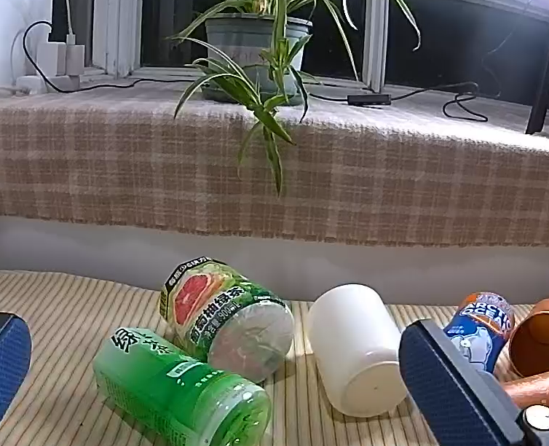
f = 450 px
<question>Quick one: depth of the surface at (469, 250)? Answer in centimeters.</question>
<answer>about 53.2 centimeters</answer>
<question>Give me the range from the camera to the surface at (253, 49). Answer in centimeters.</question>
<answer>about 54.7 centimeters</answer>
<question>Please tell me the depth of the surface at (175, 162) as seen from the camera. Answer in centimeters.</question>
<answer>about 47.0 centimeters</answer>
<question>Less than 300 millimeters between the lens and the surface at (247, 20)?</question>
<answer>no</answer>
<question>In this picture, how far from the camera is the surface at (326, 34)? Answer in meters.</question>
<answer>about 1.187 meters</answer>
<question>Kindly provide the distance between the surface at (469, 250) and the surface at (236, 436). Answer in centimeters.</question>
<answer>about 39.6 centimeters</answer>
